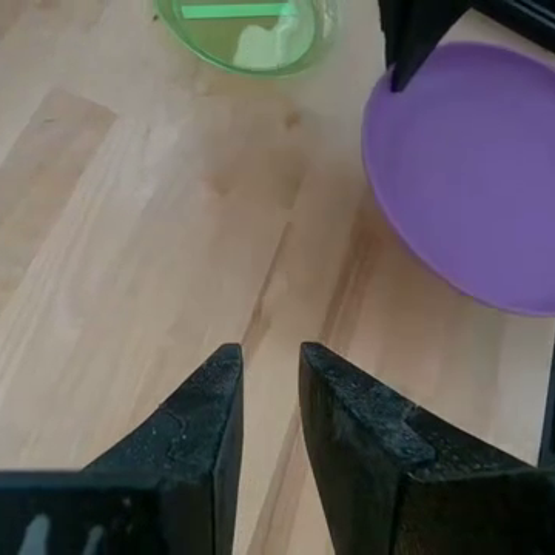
Check whether the end effector's approach axis comes within 0.04 meters of the translucent neon green plate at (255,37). (Y/N)
Answer: N
Robot self-check: advance 0.6 meters in gripper direction; still short of the translucent neon green plate? (Y/N)
Answer: N
